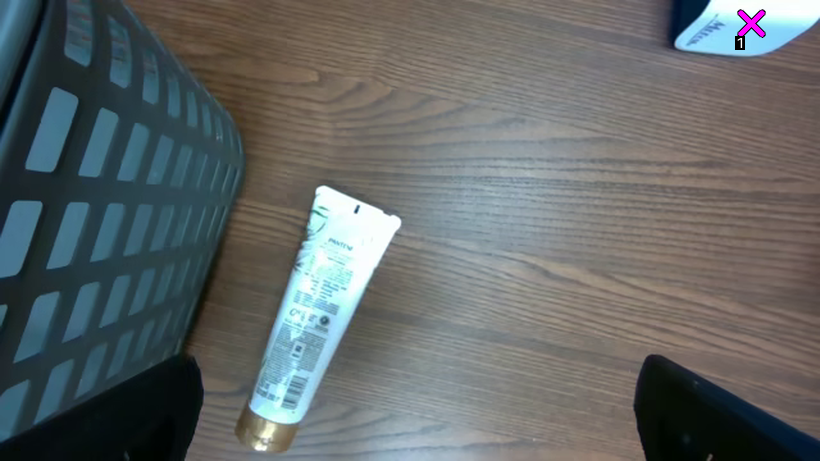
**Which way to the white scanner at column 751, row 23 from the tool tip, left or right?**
right

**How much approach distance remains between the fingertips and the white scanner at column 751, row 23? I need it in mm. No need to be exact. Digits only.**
293

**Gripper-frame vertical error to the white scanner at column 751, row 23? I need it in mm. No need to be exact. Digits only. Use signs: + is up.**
76

